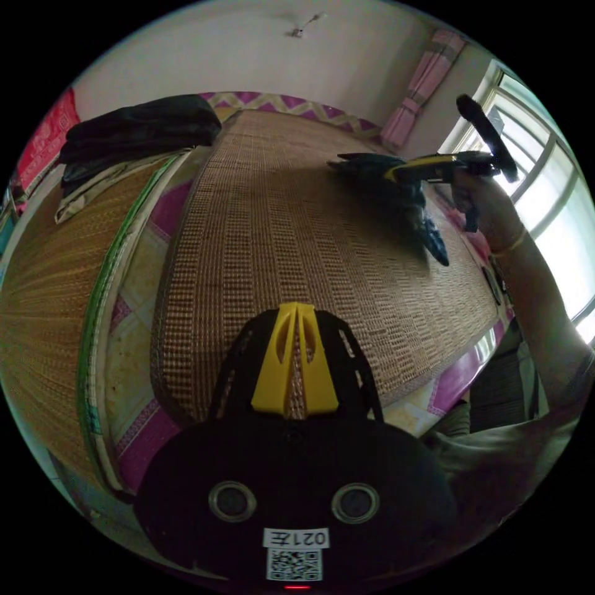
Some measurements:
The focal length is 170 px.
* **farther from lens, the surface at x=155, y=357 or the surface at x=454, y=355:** The surface at x=454, y=355.
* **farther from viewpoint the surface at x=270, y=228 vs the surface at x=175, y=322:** The surface at x=270, y=228.
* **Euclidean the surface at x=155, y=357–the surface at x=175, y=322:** 0.053 meters.
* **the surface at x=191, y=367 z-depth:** 0.178 meters.
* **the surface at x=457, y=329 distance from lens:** 0.353 meters.
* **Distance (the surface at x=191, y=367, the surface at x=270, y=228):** 0.263 meters.
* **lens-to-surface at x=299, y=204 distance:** 0.363 meters.
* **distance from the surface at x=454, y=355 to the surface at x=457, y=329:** 0.080 meters.
